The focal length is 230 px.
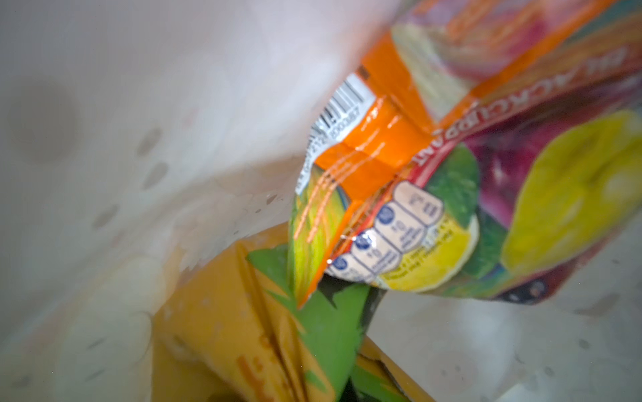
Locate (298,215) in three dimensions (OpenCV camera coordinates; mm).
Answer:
(-5, 5, 70)

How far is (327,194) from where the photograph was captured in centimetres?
6.4

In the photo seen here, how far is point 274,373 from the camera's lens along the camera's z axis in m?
0.060

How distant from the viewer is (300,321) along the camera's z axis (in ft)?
0.217

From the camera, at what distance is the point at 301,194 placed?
2.70 inches

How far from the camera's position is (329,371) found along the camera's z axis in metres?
0.062

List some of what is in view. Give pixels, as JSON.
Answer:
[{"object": "orange multicoloured packet", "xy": [434, 166]}]

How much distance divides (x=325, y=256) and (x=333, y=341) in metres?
0.022

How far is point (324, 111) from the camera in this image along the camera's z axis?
62 mm

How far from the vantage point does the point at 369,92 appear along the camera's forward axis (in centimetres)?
5.7

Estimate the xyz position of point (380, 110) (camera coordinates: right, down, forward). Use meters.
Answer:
(0.017, -0.021, 0.057)

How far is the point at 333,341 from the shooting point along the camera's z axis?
6.4 cm
